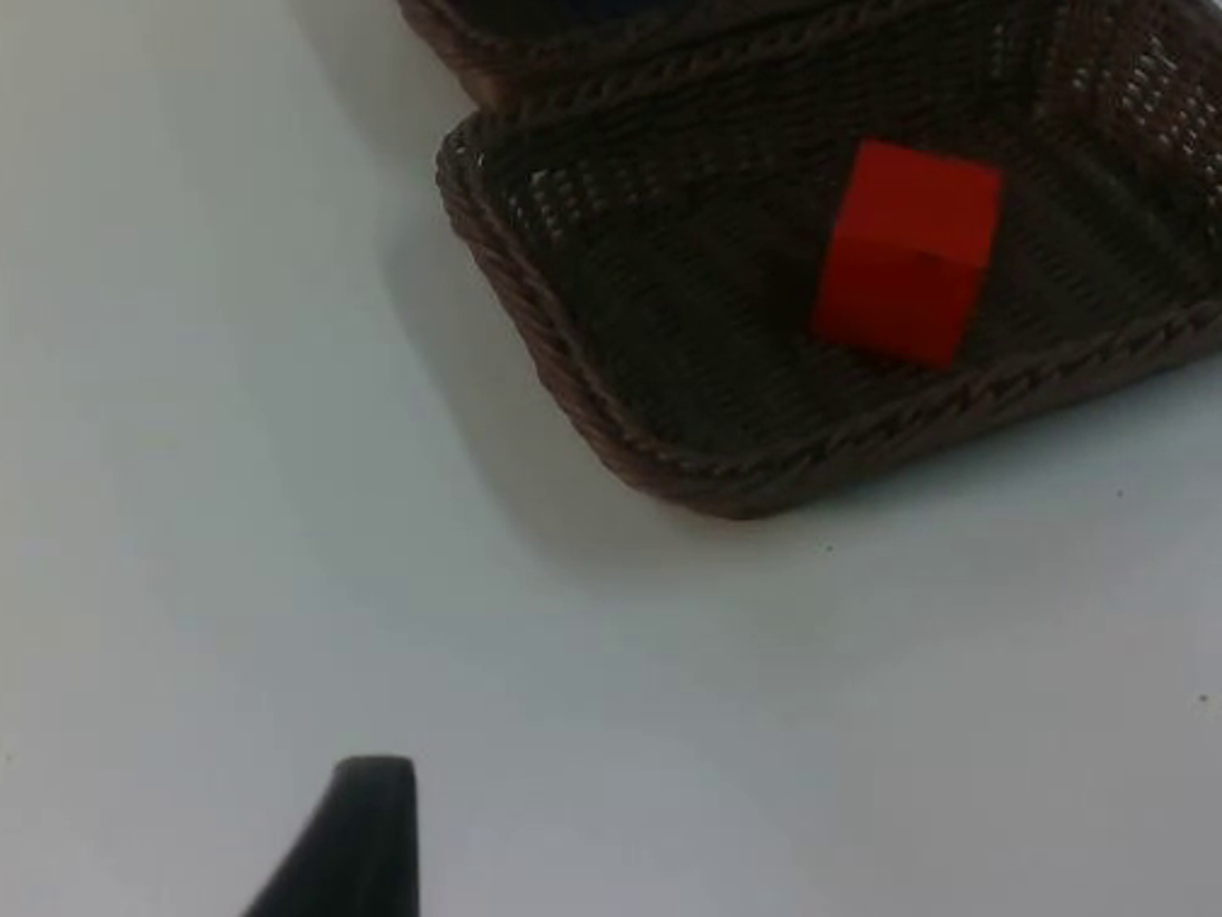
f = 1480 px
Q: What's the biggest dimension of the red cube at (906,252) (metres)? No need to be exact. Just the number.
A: 0.07
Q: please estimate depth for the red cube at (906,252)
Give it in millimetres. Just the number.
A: 480
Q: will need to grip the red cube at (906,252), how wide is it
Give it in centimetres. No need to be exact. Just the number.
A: 5
